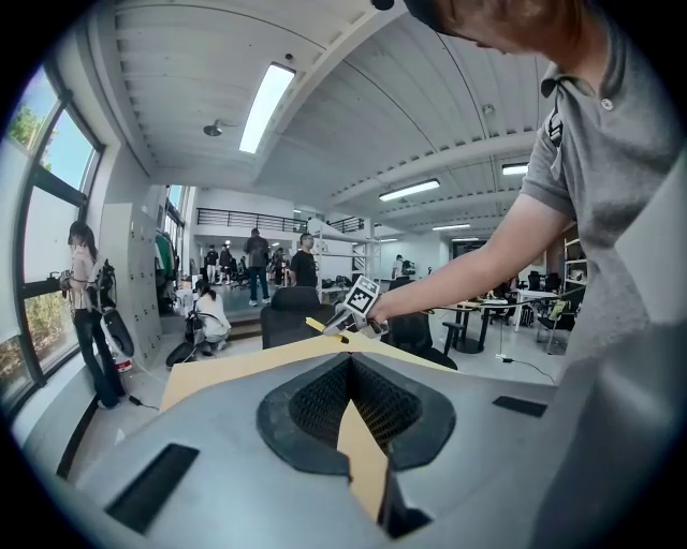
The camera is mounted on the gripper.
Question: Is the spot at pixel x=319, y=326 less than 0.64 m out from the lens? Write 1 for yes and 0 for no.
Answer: 1

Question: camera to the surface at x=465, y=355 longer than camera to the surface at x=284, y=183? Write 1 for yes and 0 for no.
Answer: 0

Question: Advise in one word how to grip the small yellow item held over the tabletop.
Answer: Gently

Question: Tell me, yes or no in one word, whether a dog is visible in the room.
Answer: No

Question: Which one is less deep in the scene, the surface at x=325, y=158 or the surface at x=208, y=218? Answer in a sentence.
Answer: The surface at x=325, y=158 is closer to the camera.

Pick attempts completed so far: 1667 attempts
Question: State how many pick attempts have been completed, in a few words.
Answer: 1667 attempts

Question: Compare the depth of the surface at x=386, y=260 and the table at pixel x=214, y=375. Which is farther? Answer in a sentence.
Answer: It's the surface at x=386, y=260.

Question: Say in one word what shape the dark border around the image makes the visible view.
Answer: Round

